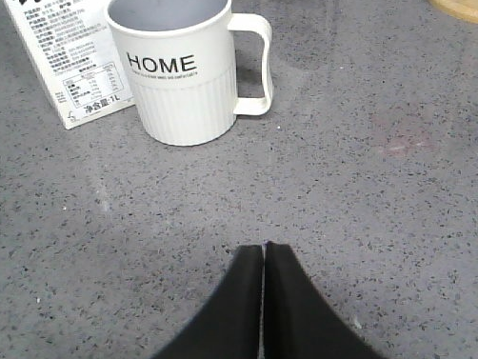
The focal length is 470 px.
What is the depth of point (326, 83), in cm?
40.2
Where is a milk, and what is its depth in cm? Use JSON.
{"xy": [56, 39], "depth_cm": 33.1}
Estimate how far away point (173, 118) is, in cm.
33.1
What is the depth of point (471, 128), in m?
0.354
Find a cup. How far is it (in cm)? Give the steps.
Location: (180, 58)
Edges: (129, 76), (271, 29)
Span in pixels = √((271 − 129)² + (76 − 29)²) = 150 px
Physical span ≈ 10.1 cm
Distance from the camera = focal length × physical span / span in pixels = 470 × 10.1 / 150 = 31.6 cm
